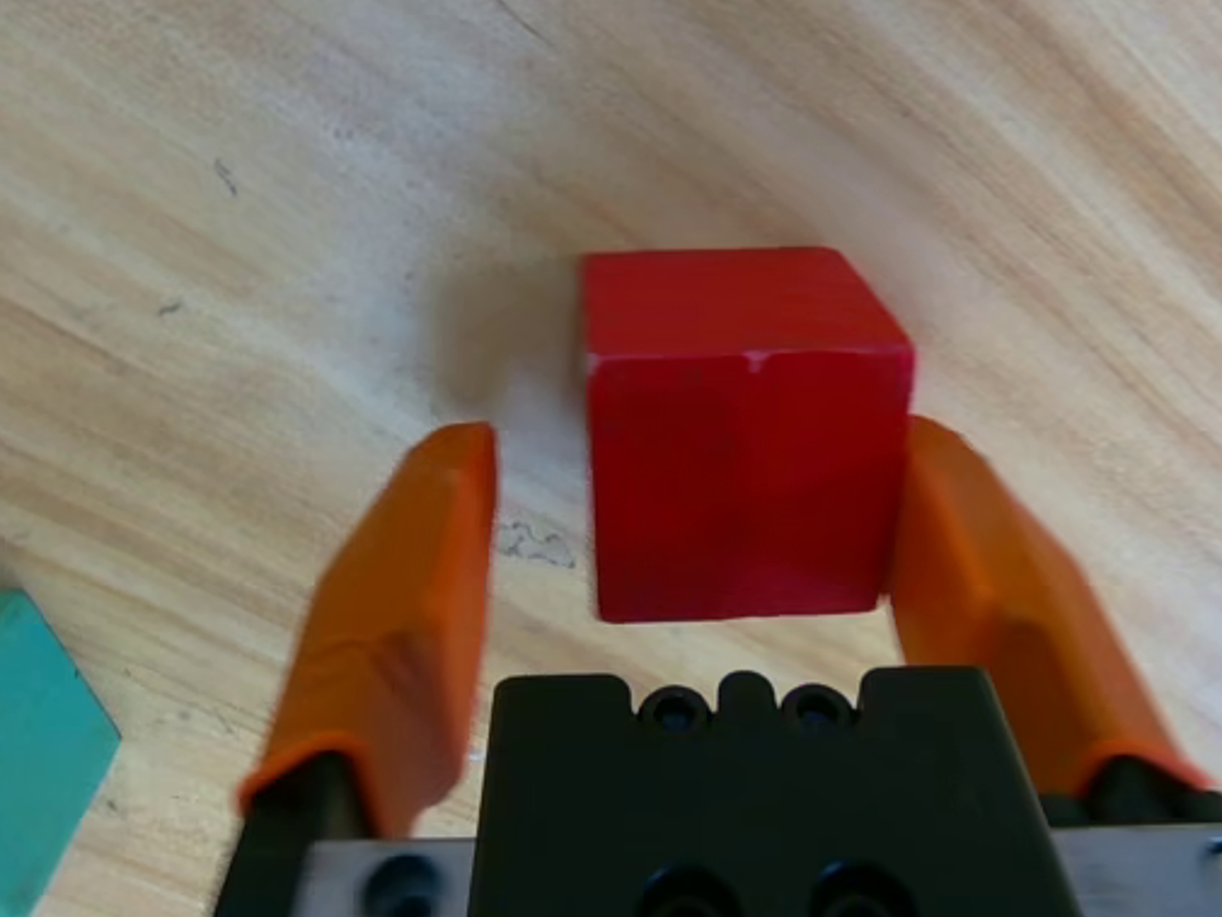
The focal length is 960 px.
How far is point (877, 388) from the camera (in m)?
0.11
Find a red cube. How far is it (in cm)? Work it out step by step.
Location: (751, 373)
Opposite edges: (591, 438), (905, 428)
Apparent span = √((905 - 591)² + (438 - 428)²) = 314 px
Physical span ≈ 3.7 cm
Distance = focal length · physical span / apparent span = 960 · 3.7 / 314 = 11.3 cm
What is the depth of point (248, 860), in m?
0.08
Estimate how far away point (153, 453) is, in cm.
15.9
